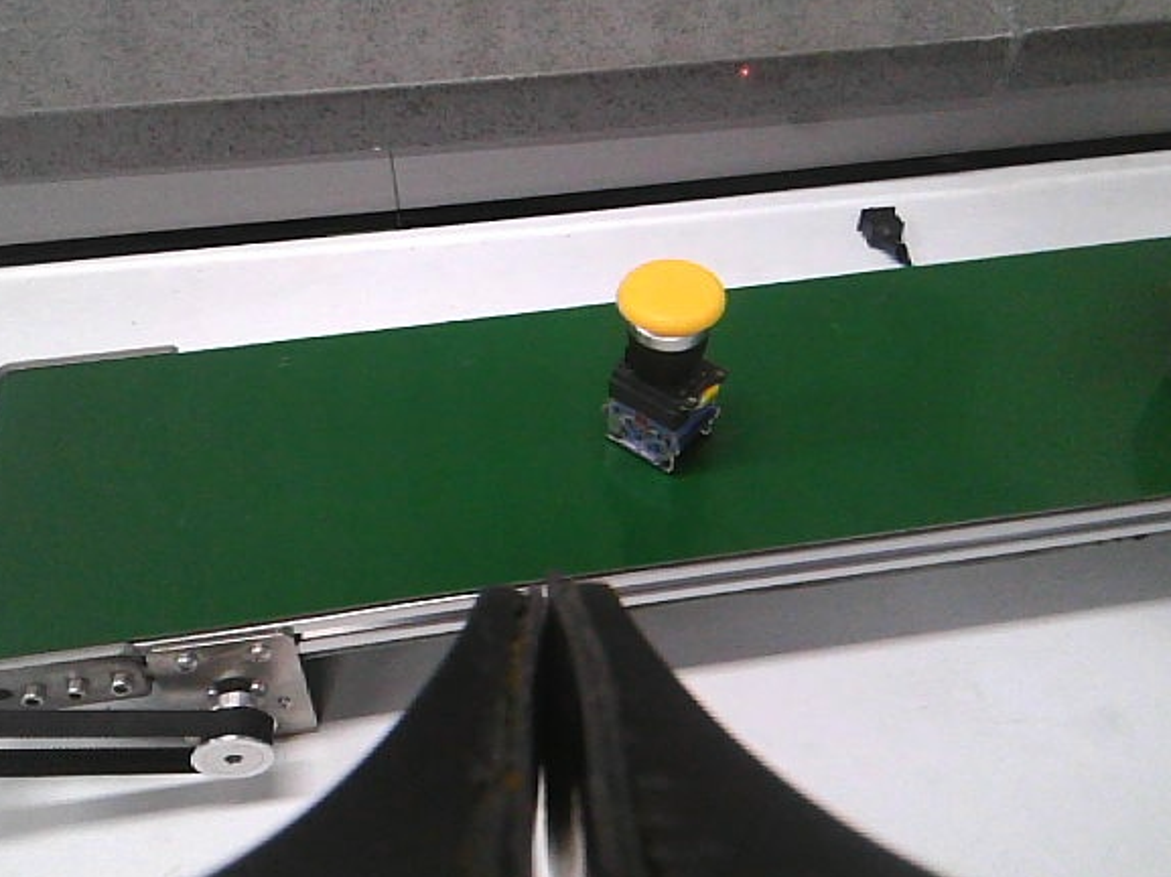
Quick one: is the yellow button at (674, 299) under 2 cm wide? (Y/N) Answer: N
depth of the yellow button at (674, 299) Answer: 12.8 in
